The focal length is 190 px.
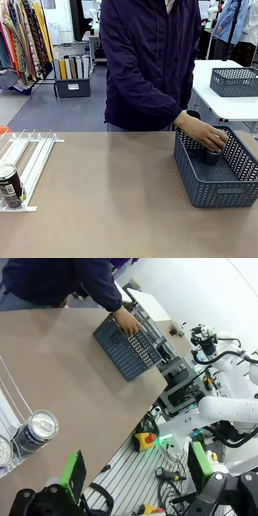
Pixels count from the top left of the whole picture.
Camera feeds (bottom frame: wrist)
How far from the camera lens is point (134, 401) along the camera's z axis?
831 millimetres

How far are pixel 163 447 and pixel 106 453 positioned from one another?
532 mm

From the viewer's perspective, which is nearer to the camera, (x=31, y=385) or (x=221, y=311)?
(x=31, y=385)

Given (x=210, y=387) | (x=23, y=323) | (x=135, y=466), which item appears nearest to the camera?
(x=23, y=323)

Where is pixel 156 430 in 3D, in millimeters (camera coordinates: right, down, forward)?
(152, 239, 1036)

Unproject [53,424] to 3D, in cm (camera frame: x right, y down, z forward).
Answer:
(-13.4, 6.5, 32.3)

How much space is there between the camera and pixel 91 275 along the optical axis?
0.622 metres

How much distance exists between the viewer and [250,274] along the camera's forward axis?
2.954 m

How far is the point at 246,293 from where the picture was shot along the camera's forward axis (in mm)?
3170

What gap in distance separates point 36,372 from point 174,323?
3.011 metres

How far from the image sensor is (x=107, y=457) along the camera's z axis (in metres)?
0.560

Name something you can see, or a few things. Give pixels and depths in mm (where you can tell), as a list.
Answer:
- mesh basket [127, 352]
- worktop [79, 392]: 620 mm

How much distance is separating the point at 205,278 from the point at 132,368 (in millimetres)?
3798

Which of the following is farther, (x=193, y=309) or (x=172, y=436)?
(x=193, y=309)

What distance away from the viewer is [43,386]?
521mm

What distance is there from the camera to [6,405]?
1.315 feet

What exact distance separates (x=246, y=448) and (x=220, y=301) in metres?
3.092

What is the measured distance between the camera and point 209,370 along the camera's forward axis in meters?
2.990
